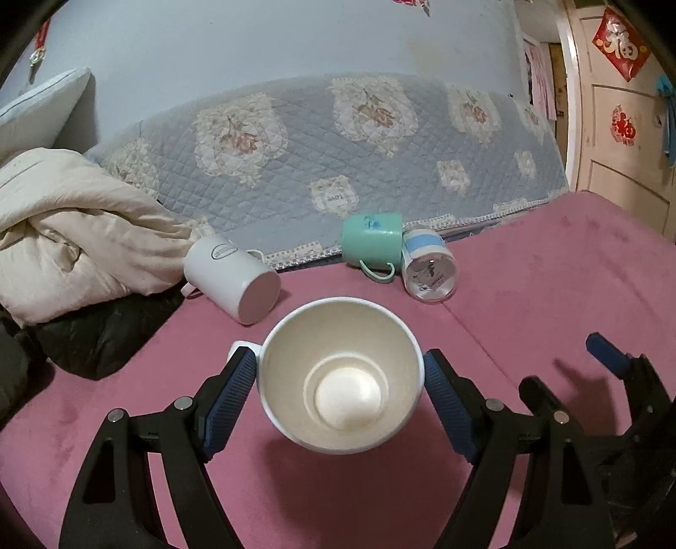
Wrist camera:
1. camera to the green cup located at 372,245 longer than camera to the white cup located at 230,279? True or false?
true
2. Judge whether the pink blanket located at 549,287 lies more than 0.2 metres away from the camera. True or false?
true
3. From where this photo was taken, how far away is the quilt located at 338,148?
0.479 metres
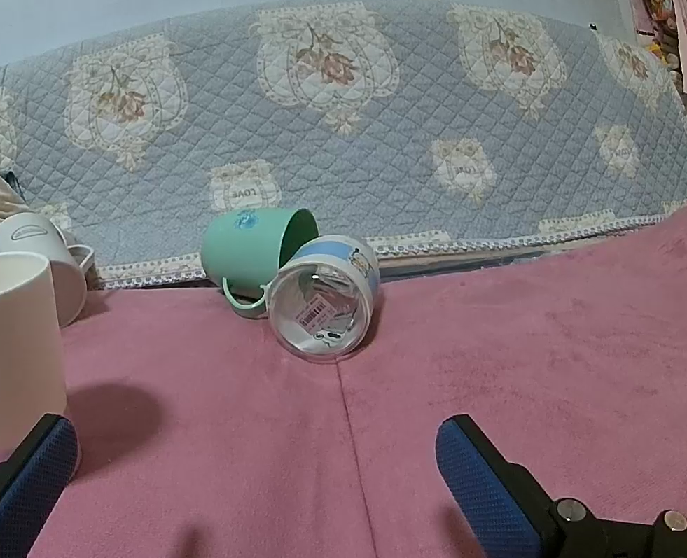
4. camera to the pink bed cover located at 538,380 longer than camera to the plain white mug located at 30,236? True or false?
false
5. Judge whether the green mug located at 251,255 lies more than 0.2 metres away from the camera. True or false?
true
6. From where this photo was taken, how far away is point 519,17?
0.560 metres
